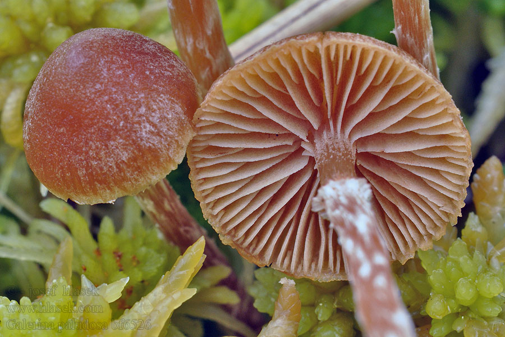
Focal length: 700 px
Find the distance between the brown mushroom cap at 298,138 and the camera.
about 2 inches
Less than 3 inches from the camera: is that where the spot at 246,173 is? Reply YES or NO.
YES
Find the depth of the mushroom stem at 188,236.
about 2 inches
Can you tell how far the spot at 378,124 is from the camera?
about 2 inches
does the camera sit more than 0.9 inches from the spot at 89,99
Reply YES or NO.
YES
